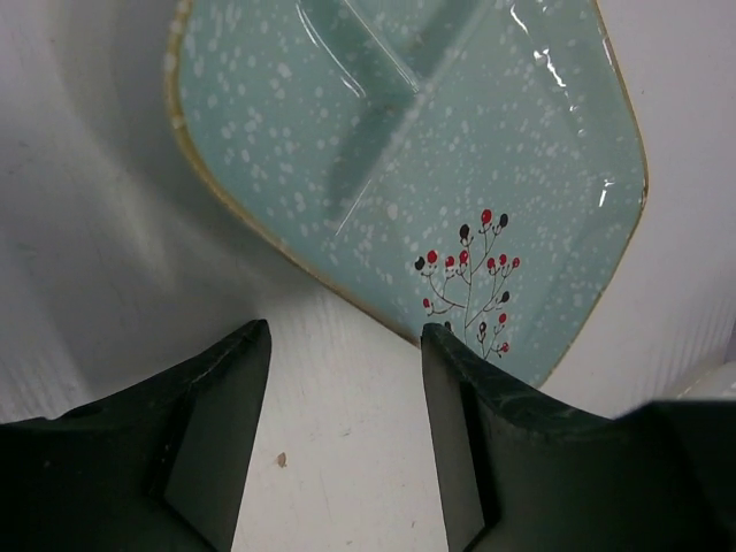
Prompt: Along the line the hand is pointing, how far ahead of the fingertips does the plate located at (438, 154) lie? Roughly is fine.
Response: The along-axis distance from the fingertips to the plate located at (438, 154) works out to 56 mm.

Prompt: Is the plate located at (438, 154) located on the left relative to the gripper in this image?
Response: No

